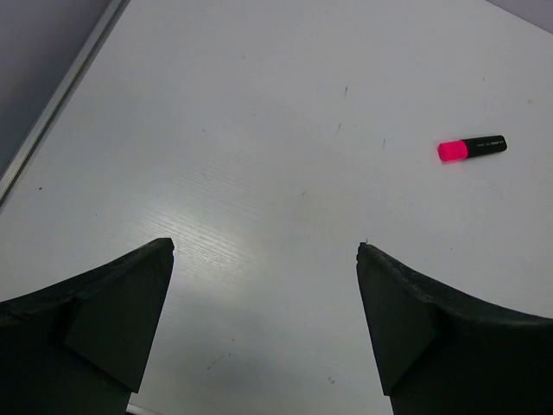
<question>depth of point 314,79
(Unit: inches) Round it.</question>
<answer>About 17 inches from the camera.</answer>
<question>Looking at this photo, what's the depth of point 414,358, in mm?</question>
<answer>Maybe 87 millimetres.</answer>
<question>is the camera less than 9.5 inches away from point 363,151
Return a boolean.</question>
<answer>false</answer>
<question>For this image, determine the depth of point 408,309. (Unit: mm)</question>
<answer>91 millimetres from the camera.</answer>
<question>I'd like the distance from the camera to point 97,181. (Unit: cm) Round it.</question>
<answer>I'd estimate 37 centimetres.</answer>
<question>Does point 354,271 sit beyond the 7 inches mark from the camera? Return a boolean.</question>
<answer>true</answer>
